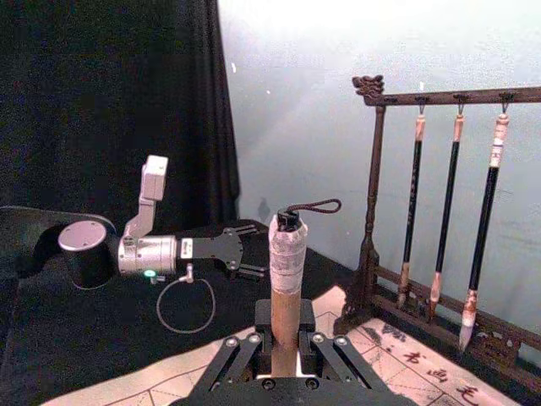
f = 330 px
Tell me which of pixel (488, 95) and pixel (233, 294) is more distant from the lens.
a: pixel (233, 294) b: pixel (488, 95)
a
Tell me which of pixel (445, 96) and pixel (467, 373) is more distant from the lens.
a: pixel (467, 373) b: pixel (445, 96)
a
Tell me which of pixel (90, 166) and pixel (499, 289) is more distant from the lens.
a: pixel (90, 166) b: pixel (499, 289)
a
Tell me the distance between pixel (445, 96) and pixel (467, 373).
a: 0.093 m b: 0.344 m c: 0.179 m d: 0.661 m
b
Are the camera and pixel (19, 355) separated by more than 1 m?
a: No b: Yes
a
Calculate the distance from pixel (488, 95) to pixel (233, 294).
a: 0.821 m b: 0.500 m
b
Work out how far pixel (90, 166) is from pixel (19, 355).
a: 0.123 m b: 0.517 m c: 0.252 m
b
